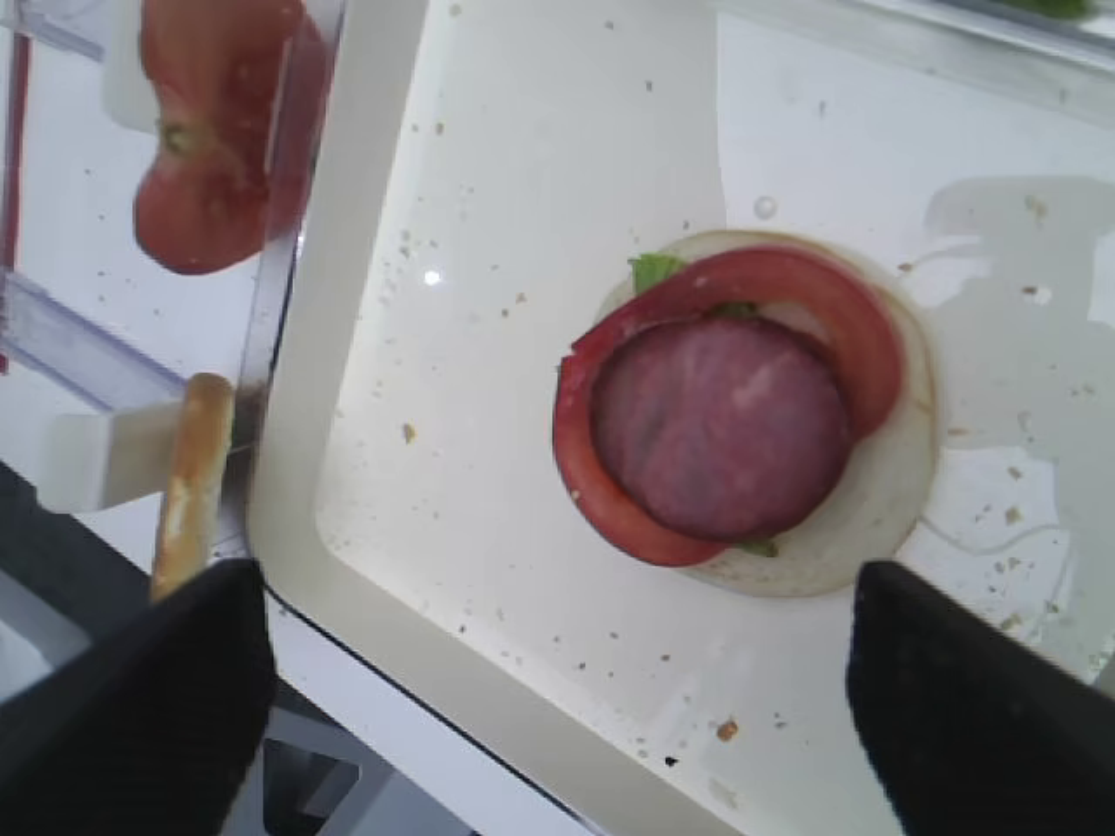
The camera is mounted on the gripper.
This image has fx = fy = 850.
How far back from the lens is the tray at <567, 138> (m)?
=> About 0.239 meters.
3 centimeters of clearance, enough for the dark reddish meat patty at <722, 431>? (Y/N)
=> N.
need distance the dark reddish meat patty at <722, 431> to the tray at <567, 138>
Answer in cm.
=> About 9.8 centimeters.
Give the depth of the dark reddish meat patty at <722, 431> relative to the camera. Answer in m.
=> About 0.196 meters.
